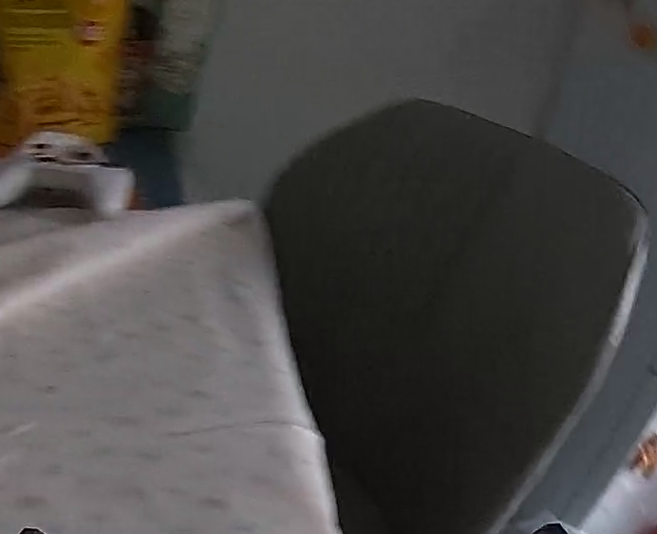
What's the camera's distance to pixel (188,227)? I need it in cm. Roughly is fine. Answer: 53
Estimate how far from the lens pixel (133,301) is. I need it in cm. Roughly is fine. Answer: 42
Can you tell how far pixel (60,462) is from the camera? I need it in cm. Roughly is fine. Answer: 26
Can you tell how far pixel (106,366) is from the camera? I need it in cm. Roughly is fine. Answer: 34
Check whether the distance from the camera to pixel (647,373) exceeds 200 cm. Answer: no
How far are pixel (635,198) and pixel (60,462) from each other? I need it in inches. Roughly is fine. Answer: 22
